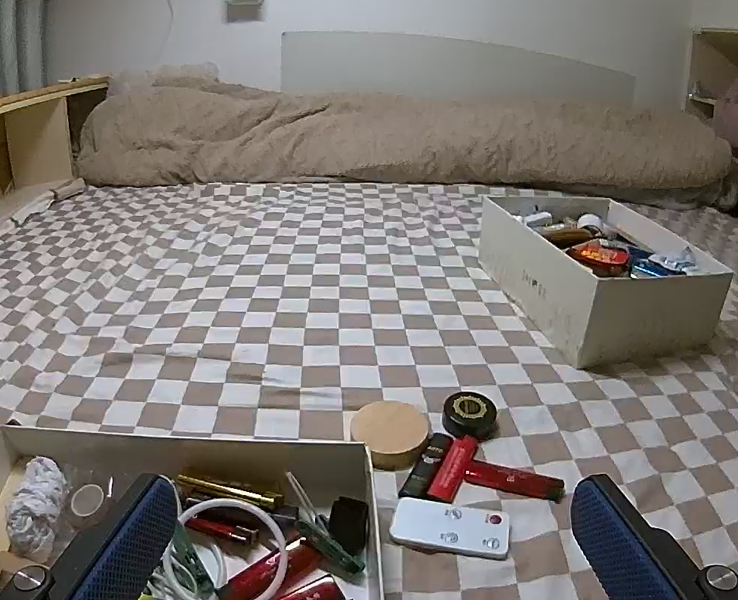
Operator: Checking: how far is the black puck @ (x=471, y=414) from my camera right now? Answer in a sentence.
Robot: From the lens, the black puck @ (x=471, y=414) is about 15.2 inches away.
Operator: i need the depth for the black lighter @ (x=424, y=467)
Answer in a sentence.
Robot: Judging by eye, the black lighter @ (x=424, y=467) is 13.5 inches from the camera.
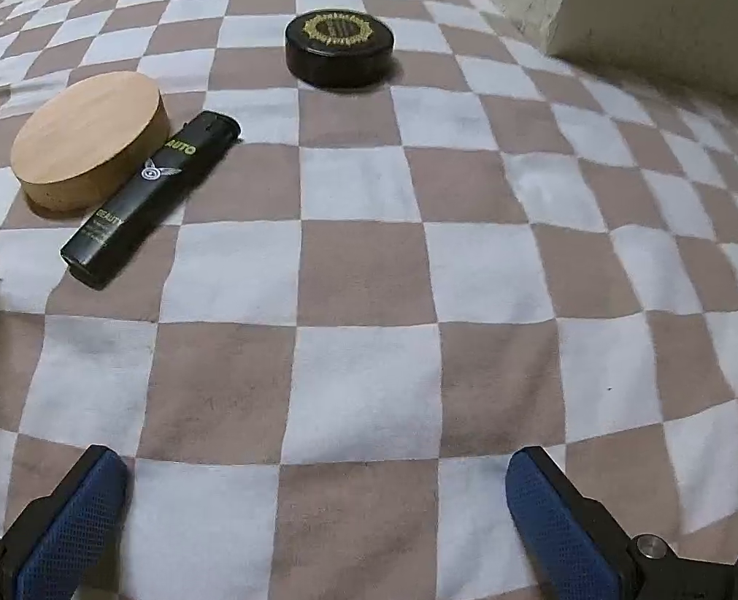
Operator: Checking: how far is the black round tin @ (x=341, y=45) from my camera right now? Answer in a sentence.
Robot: From the lens, the black round tin @ (x=341, y=45) is about 6.6 inches away.
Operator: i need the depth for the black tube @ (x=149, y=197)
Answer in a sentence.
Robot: Judging by eye, the black tube @ (x=149, y=197) is 5.0 inches from the camera.
